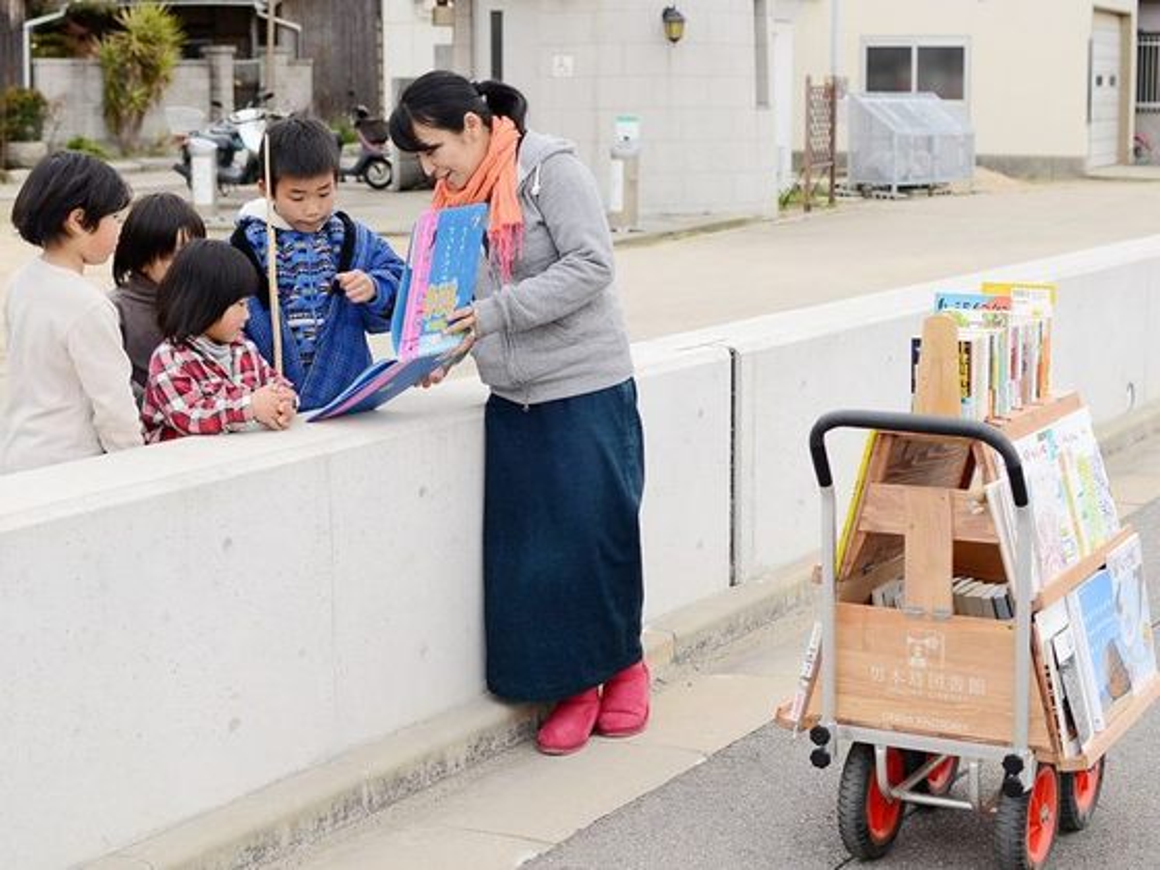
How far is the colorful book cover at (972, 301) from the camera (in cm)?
534.2
